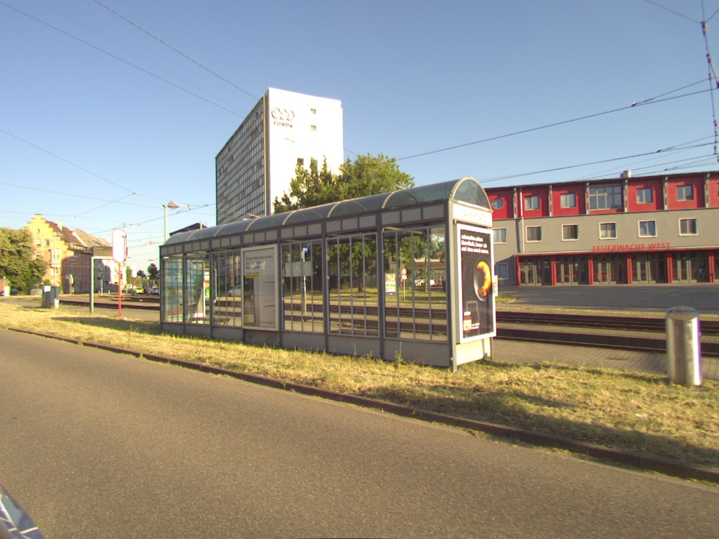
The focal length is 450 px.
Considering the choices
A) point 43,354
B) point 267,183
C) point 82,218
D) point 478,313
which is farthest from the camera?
point 267,183

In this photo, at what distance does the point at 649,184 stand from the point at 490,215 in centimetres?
5418

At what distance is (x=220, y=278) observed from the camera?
37.0 feet

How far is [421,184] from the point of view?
810 centimetres

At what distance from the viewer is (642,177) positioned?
51788 millimetres

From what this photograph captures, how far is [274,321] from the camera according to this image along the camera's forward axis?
975 centimetres

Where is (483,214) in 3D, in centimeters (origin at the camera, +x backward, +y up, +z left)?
(-804, 96, -221)

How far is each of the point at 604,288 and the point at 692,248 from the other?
14352 mm

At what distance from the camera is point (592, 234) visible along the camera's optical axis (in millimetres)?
52779

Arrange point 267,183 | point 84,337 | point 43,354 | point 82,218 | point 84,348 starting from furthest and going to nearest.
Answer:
point 267,183
point 82,218
point 84,337
point 84,348
point 43,354

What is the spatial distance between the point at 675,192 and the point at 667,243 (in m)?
5.76

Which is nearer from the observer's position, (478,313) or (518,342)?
(518,342)

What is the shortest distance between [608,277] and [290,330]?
52683 millimetres

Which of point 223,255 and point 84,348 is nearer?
point 84,348

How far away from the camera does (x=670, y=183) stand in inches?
2031

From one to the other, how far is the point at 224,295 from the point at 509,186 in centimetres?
5004

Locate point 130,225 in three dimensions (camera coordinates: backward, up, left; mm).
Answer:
(-29707, 2892, 15345)

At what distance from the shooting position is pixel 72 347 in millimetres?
9759

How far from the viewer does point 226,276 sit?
35.9 feet

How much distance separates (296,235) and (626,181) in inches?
2125

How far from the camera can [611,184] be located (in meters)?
53.0

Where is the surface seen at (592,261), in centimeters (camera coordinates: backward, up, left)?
(-5287, 91, -2713)

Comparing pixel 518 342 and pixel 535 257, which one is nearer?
pixel 518 342
